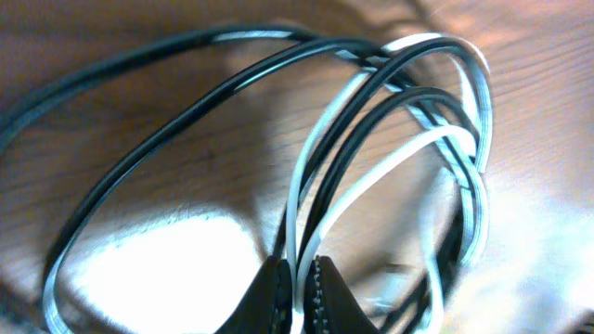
### depth from camera for the point at (414, 267)
A. 0.102m
B. 0.166m
B.

### Let me know the depth of the point at (227, 31).
A. 0.084m
B. 0.056m
C. 0.126m
A.

### Not the pixel distance, the real one: how far is the point at (414, 267) from the point at (266, 110)?
A. 0.035m
B. 0.019m
C. 0.125m
D. 0.066m
C.

